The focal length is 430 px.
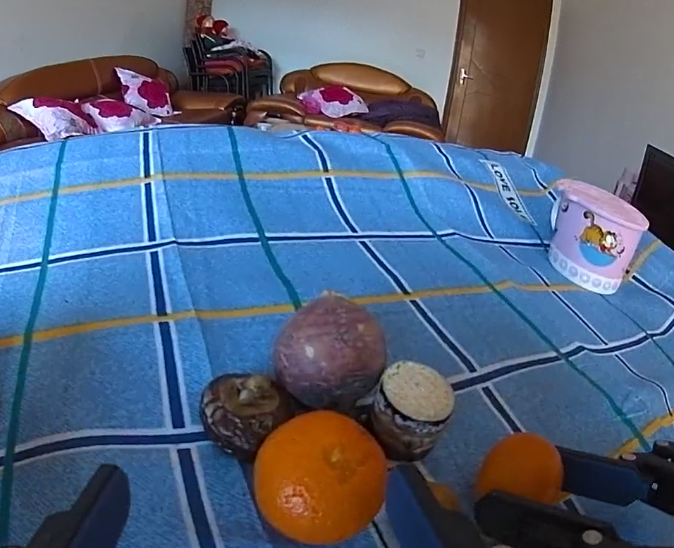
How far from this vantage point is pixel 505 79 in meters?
3.747

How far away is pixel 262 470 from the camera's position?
0.410 feet

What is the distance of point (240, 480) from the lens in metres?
0.146

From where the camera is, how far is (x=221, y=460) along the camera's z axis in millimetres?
152

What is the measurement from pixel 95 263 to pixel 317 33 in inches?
165.60

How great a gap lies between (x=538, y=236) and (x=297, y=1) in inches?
163.77

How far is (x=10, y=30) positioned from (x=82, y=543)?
302.7 cm

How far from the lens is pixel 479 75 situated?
3.770 meters

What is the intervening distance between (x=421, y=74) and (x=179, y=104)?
7.395 feet

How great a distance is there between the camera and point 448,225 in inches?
15.72

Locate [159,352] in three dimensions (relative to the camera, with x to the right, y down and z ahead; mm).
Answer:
(-87, 37, 196)

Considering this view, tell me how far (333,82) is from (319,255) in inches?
142.03

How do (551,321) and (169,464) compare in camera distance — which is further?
(551,321)

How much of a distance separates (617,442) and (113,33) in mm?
3769

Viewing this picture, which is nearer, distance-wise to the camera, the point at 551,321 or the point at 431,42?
the point at 551,321

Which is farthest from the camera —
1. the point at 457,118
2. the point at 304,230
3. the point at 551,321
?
the point at 457,118

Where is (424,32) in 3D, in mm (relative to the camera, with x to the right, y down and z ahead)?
(919, -2335, 3637)

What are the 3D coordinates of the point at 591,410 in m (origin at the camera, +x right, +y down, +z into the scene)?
(0.152, 0.069, 0.211)

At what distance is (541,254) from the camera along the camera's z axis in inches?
16.60

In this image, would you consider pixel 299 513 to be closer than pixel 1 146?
Yes

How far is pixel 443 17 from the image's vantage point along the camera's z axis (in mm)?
3543

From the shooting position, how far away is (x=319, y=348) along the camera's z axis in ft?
0.538

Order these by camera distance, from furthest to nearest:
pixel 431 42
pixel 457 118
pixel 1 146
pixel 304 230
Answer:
pixel 457 118, pixel 431 42, pixel 1 146, pixel 304 230
